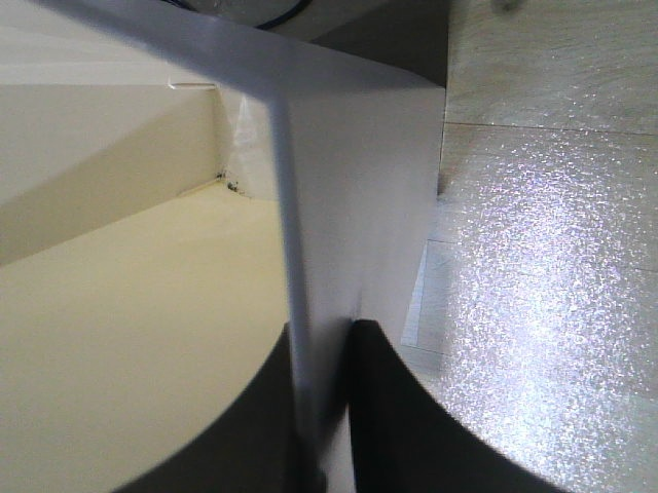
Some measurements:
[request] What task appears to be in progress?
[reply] The gripper appears to be positioned at the edge of an upright panel, possibly to move it, although the exact task is not clear.
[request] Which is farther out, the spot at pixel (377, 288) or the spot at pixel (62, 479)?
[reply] The spot at pixel (62, 479)
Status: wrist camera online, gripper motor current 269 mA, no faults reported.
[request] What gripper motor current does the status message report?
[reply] The reported gripper motor current is 269 mA.
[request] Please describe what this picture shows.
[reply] The picture shows a close view of dark gripper tips at the edge of a pale grey panel, with a cream-coloured interior on the left and a glossy, plank-patterned floor reflecting light on the right.
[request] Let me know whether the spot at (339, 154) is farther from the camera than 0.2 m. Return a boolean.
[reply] False
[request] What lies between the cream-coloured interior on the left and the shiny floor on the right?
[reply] A pale grey upright panel stands between the cream-coloured interior and the shiny floor.
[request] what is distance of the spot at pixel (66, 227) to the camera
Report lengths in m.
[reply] Roughly 0.417 m
